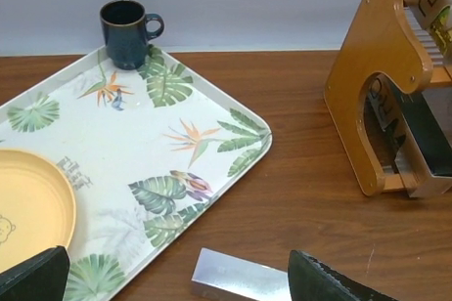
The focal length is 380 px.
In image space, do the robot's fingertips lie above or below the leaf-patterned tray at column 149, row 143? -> below
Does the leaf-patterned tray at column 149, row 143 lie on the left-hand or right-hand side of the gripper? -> left
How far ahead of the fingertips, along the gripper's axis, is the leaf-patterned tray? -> about 30.9 centimeters
